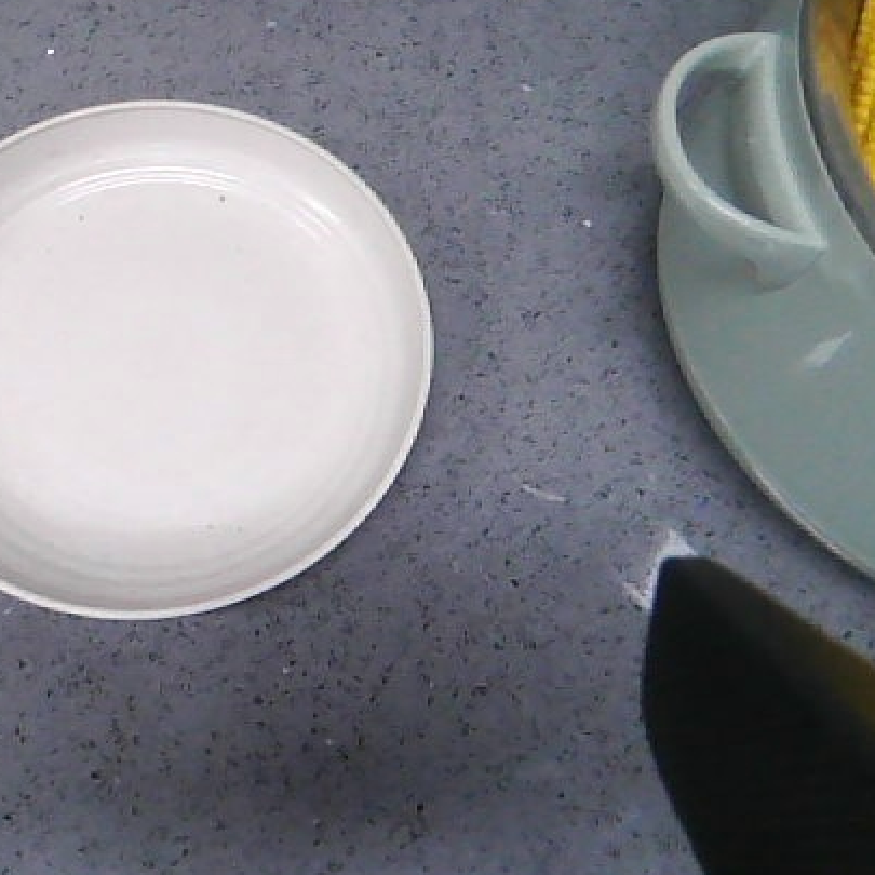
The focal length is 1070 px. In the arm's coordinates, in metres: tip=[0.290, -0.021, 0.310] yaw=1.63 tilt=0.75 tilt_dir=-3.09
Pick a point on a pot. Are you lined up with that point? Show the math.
Pot: pixel (850, 331)
Where the gripper would land if lowered straight down: (284, 738)
Error right in the image ≈ 0.147 m
Error up in the image ≈ 0.097 m
Image right, in the arm's axes = (cos(yaw), sin(yaw)) = (cos(1.63), sin(1.63)) = (-0.059, 0.998)
Image up, in the arm's axes = (-sin(yaw), cos(yaw)) = (-0.998, -0.059)
Move = error right × image right + error up × image up = 0.147 × (-0.059, 0.998) + 0.097 × (-0.998, -0.059) = (-0.105, 0.141) m
Target = tip + move = (0.290, -0.021) + (-0.105, 0.141) = (0.185, 0.120) m
Length of the move = √((-0.105)² + 0.141²) = 0.176 m
Lined up (within 0.02 m)? 0.176 ≥ 0.02, so no
